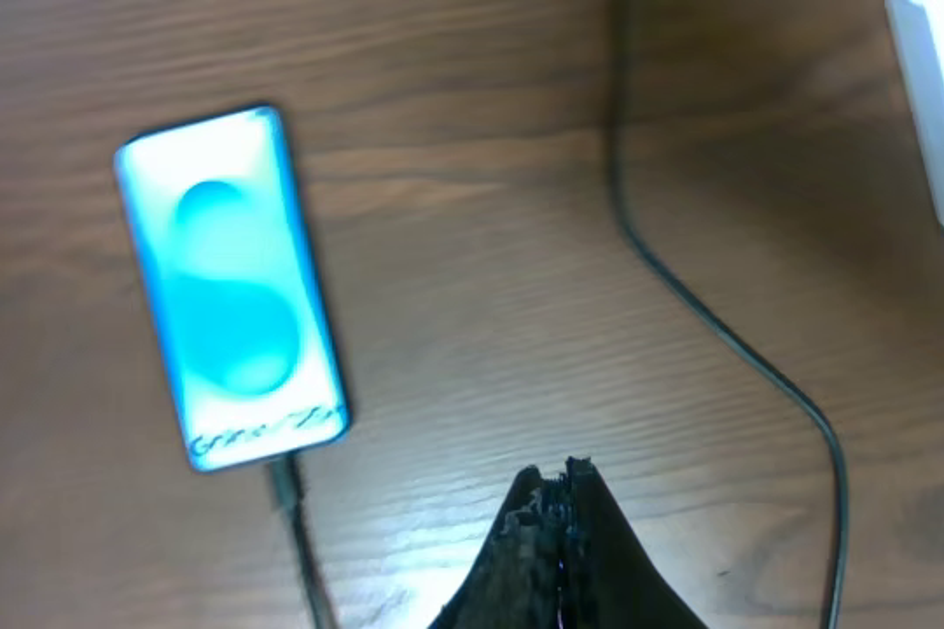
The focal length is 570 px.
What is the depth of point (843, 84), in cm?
26.9
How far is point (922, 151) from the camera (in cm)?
26.7
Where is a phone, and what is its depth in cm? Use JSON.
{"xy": [205, 172], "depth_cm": 25.7}
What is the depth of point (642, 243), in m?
0.27
